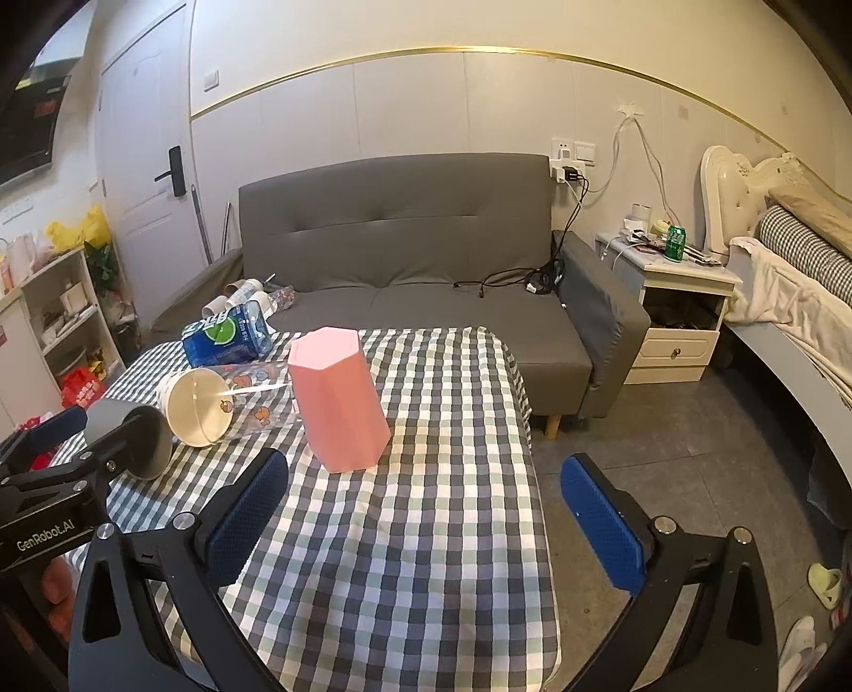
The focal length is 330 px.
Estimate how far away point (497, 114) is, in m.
0.90
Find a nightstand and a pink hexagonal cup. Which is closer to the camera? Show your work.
Nightstand: pixel (676, 306), depth ~ 100.5 cm
Pink hexagonal cup: pixel (347, 431), depth ~ 22.0 cm
Compare the depths: 22.0 < 100.5
Closer: pink hexagonal cup
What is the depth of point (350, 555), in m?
0.17
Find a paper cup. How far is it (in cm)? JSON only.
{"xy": [199, 414], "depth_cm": 24.6}
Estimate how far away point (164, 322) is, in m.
0.79
